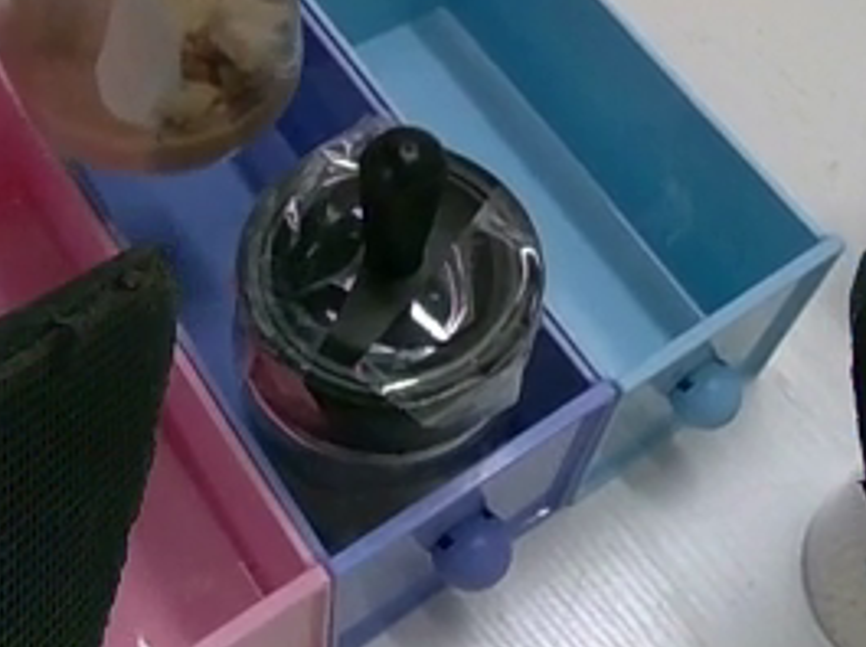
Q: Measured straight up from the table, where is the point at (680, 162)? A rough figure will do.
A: 0.04 metres
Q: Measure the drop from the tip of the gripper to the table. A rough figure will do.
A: 0.21 metres
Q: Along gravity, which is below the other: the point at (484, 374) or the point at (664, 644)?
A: the point at (664, 644)
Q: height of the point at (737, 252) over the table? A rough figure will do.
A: 0.04 metres
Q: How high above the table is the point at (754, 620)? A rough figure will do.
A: 0.00 metres
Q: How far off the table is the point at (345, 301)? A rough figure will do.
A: 0.11 metres
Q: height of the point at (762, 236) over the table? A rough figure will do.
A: 0.05 metres
